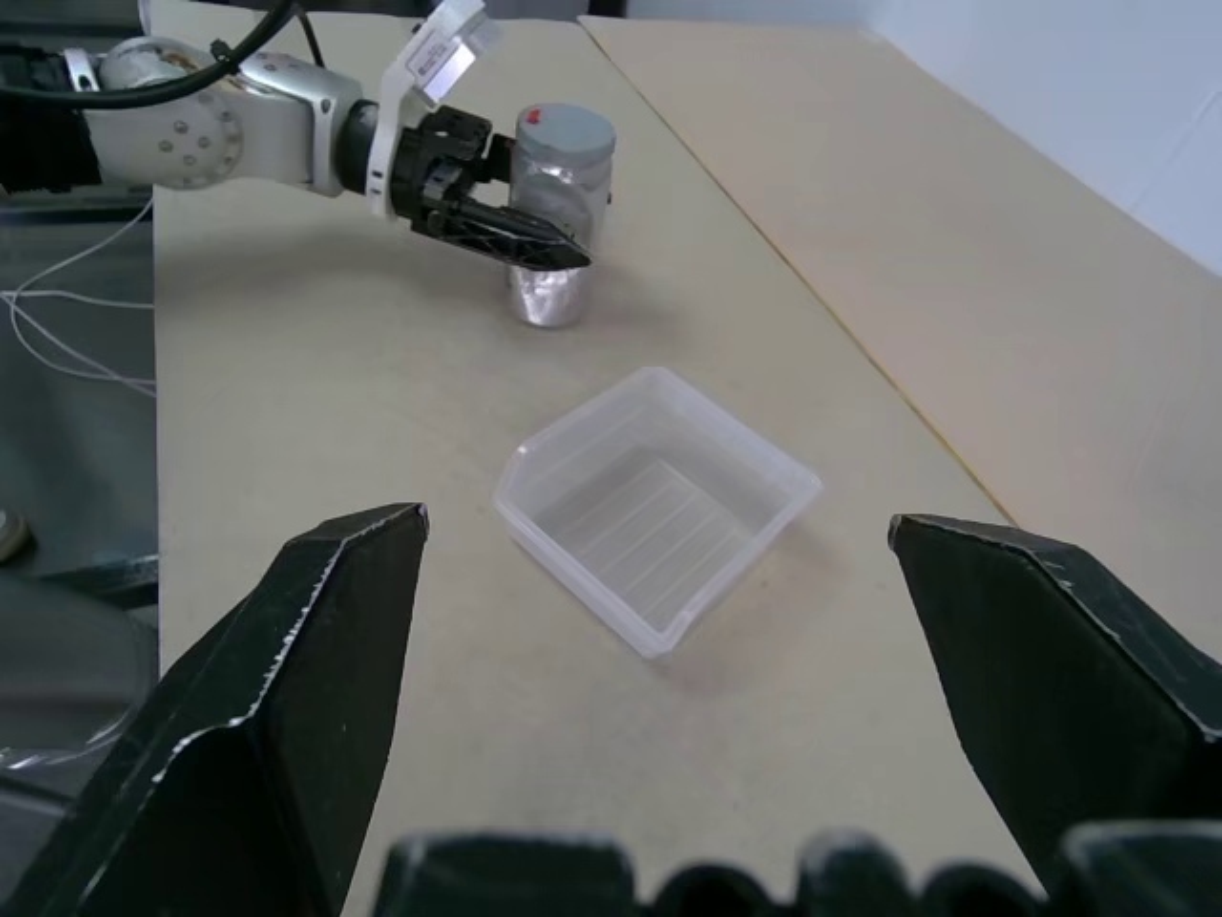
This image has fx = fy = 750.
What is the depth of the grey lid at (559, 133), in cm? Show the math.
Physical size ≈ 4.7 cm
Endpoints: (518, 125), (614, 144)
Apparent size = √((614 - 518)² + (144 - 125)²) = 98 px
Depth = focal length × physical size / apparent size = 750 × 4.7 / 98 = 36.0 cm
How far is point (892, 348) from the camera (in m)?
0.469
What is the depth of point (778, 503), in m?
0.351
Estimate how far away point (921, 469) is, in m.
0.400
